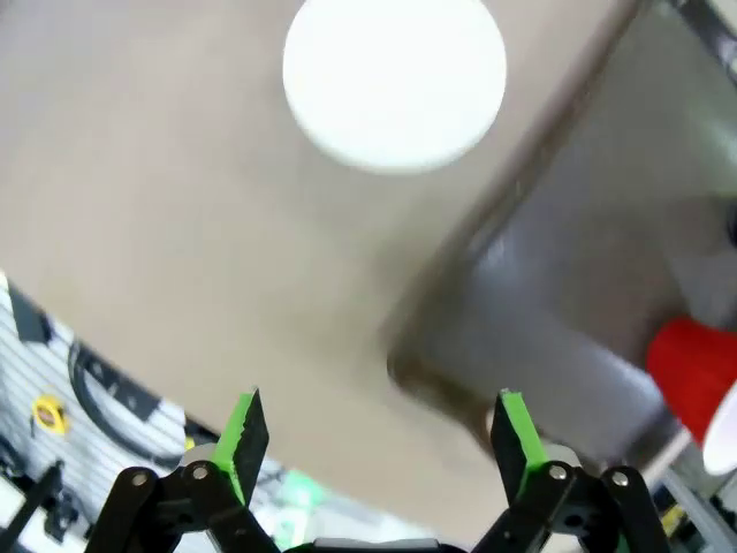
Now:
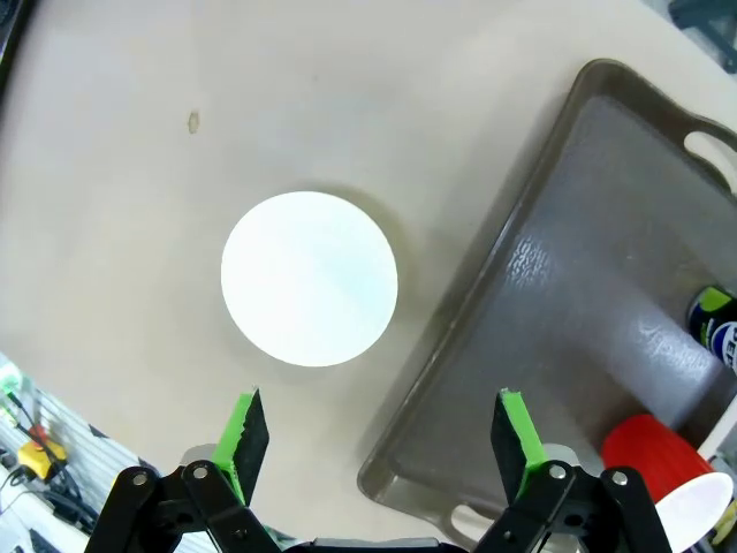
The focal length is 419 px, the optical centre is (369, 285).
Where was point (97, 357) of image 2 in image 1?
[53, 189]
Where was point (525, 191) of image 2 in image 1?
[605, 44]
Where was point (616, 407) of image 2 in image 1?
[665, 300]
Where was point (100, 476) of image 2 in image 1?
[19, 397]
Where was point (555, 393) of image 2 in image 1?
[615, 268]
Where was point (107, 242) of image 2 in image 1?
[113, 36]
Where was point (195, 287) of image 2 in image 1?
[215, 86]
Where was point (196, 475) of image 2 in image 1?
on the gripper
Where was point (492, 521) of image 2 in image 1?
hidden
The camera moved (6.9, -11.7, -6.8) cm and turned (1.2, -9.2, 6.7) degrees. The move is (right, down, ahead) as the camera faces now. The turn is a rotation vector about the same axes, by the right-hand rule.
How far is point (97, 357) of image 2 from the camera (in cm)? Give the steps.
Match in image 1: (53, 189)
Lens distortion: too large to triangulate
Depth by eye ≈ 36.4 cm
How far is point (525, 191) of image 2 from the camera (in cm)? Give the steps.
Match in image 1: (605, 44)
Lens distortion: too large to triangulate
Depth by eye ≈ 26.4 cm
